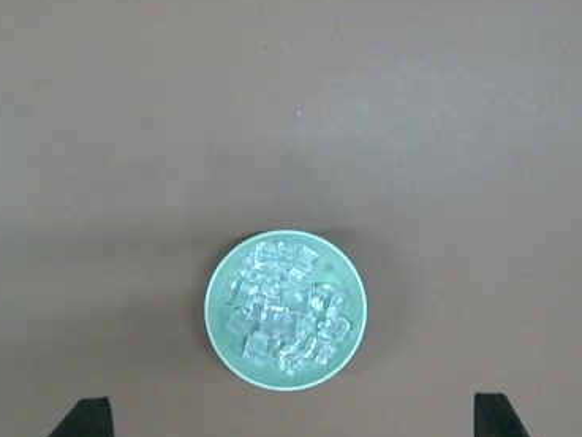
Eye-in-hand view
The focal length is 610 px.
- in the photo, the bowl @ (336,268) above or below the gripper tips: Above
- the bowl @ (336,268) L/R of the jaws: Right
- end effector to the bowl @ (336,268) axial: 37 centimeters
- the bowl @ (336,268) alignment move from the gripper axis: Right 2 centimeters, down 6 centimeters
